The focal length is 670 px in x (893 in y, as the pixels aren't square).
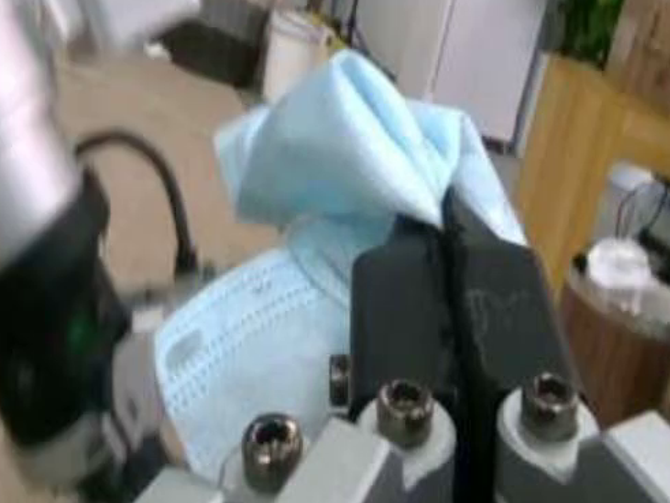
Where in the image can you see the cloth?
(330, 153)

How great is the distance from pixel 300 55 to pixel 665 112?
1.58 metres

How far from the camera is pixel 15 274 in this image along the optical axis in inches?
8.02

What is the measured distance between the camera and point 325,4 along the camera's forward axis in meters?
3.99

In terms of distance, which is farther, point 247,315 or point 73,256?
point 73,256

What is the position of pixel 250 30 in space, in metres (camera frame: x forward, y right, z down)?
(2.628, -0.328, -0.654)

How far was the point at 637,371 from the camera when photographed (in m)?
1.08

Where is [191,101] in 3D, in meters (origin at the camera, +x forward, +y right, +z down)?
(2.312, -0.488, -0.389)

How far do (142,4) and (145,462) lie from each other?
0.12 metres

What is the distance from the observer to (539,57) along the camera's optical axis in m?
3.09

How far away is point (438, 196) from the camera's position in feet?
0.42

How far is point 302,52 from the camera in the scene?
8.480 feet

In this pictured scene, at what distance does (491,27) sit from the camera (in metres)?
3.00

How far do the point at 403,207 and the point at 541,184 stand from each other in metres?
1.44

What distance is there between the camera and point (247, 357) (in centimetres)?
13.0

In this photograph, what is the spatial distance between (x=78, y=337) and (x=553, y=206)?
131.3 centimetres
